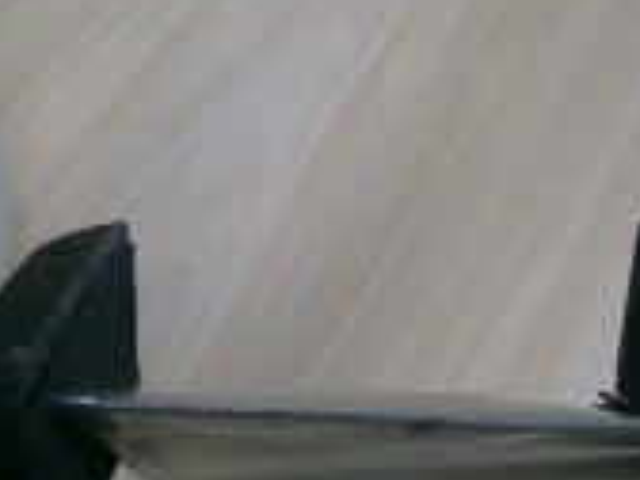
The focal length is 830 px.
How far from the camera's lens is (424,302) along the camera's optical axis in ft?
0.829

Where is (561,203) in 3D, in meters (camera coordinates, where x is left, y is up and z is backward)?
(-0.078, 0.012, -0.267)

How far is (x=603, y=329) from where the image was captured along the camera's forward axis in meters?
0.252

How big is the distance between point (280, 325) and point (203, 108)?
7.9 cm

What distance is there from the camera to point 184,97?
27.5 centimetres

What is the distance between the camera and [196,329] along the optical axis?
246mm

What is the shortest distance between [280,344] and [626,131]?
0.137 m

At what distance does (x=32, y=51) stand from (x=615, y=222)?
0.662 feet

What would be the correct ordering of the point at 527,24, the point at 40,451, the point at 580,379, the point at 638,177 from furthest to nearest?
the point at 527,24
the point at 638,177
the point at 580,379
the point at 40,451

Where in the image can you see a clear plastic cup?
(398,474)

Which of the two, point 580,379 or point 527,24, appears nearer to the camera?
point 580,379

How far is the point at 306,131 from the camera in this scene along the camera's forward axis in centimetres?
27.2

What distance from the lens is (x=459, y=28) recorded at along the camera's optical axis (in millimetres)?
290

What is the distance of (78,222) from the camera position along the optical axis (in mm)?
257

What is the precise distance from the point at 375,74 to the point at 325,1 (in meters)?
0.034

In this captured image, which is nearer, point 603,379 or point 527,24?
point 603,379

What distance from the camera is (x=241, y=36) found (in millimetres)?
285

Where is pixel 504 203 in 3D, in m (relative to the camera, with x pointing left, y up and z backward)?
(-0.059, 0.012, -0.266)
